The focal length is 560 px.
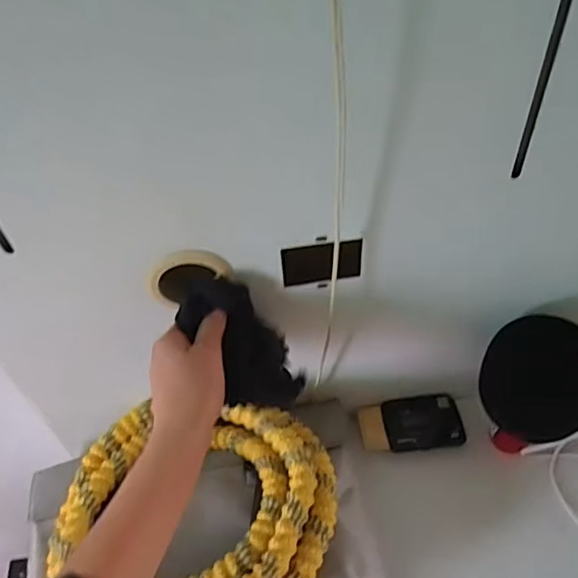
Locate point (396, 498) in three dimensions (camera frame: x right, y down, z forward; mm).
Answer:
(114, 223, 592)

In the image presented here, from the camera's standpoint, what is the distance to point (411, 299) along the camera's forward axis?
3.252 feet

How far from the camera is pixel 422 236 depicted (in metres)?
0.986

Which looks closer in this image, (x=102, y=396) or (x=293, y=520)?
(x=293, y=520)

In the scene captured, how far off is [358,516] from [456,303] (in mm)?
487

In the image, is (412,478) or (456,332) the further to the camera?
(456,332)

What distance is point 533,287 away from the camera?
0.879 m

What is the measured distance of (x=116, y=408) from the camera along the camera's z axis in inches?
24.65

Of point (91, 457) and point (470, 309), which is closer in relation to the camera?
point (91, 457)

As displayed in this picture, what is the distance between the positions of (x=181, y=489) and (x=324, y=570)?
6.95 inches

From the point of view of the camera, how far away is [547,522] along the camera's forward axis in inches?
23.51

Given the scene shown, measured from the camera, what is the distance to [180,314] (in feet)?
1.598

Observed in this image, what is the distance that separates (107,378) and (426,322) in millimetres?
575

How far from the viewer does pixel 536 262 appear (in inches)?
34.57

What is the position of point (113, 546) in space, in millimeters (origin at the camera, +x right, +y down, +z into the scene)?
(-111, 164, 354)

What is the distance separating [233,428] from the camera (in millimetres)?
593

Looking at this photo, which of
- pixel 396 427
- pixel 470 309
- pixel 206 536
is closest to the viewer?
pixel 206 536

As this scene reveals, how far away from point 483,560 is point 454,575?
36mm

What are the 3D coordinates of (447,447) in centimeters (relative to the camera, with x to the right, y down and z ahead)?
(18.5, 18.5, 65.0)

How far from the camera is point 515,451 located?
2.080 ft

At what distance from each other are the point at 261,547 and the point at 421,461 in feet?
0.765

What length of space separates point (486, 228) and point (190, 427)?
0.695 meters

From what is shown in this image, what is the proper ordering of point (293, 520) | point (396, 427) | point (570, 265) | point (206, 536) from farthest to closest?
point (570, 265) > point (396, 427) > point (206, 536) > point (293, 520)
